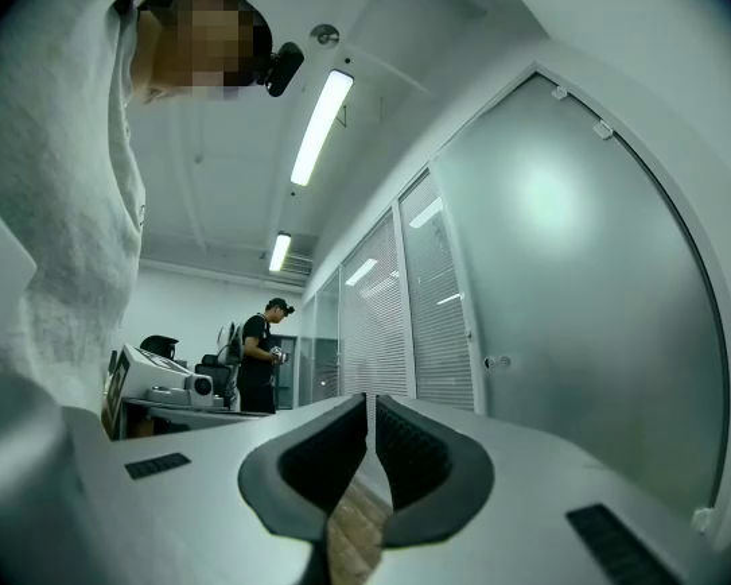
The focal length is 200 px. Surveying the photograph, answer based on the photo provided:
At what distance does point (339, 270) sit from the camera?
253.4 cm

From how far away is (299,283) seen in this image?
479.8 cm

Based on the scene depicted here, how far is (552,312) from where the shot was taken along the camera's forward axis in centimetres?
52.8

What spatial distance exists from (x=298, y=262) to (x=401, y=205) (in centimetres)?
341.4

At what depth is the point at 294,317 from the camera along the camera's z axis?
15.738ft

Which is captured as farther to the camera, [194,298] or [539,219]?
[194,298]

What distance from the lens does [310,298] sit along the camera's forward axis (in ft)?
13.096

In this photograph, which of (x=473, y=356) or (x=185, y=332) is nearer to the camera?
(x=473, y=356)

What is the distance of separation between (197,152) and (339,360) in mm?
3369

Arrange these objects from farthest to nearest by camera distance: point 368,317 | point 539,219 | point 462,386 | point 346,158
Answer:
point 346,158 > point 368,317 > point 462,386 > point 539,219

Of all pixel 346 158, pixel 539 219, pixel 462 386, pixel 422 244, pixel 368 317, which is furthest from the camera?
pixel 346 158

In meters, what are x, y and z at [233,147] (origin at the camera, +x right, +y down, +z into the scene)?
(-1.790, -1.957, 2.129)

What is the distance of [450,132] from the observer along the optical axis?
41.29 inches

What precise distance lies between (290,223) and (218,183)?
145.1cm

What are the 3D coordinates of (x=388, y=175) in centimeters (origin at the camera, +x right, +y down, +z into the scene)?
(21.3, -109.2, 174.5)

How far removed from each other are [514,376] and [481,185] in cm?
85.9

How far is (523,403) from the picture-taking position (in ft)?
1.837

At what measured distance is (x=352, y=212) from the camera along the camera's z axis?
251.5 centimetres

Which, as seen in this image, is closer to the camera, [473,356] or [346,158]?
[473,356]

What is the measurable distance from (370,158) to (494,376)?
256.0 centimetres

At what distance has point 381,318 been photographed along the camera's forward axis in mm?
1518

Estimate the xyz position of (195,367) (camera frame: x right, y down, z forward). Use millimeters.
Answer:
(-2394, 1054, 2295)

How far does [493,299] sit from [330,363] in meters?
2.059
